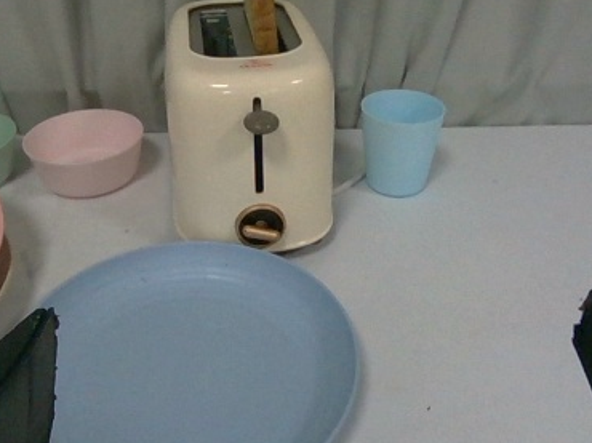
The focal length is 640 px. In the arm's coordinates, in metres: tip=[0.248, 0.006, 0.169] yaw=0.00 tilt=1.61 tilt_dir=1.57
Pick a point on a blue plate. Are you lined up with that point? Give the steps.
Blue plate: at (189, 371)
Where the gripper would land if lowered straight down: below the image
Gap right in the image: about -0.050 m
Gap up in the image: about 0.233 m
Image right, in the arm's axes = (cos(yaw), sin(yaw)) = (cos(0.00), sin(0.00)) = (1.000, 0.000)
Image up, in the arm's axes = (-sin(yaw), cos(yaw)) = (0.000, 1.000)
Move = gap right * image right + gap up * image up = -0.050 * (1.000, 0.000) + 0.233 * (0.000, 1.000) = (-0.050, 0.233) m
Target = tip + move = (0.248, 0.006) + (-0.050, 0.233) = (0.198, 0.239) m
Length of the move = sqrt((-0.050)^2 + 0.233^2) = 0.238 m
Lined up (within 0.02 m)? 0.238 >= 0.02, so no
